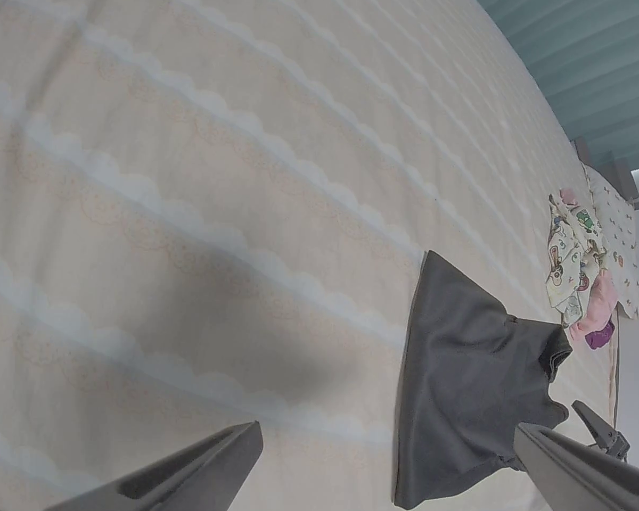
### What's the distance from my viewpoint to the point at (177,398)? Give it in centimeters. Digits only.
12.7

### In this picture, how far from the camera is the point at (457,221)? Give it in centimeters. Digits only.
27.4

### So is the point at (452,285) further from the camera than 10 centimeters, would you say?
yes

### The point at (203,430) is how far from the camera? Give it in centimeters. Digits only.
12.7

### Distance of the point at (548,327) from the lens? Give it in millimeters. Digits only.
281

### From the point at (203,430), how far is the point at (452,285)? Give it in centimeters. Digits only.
22.2

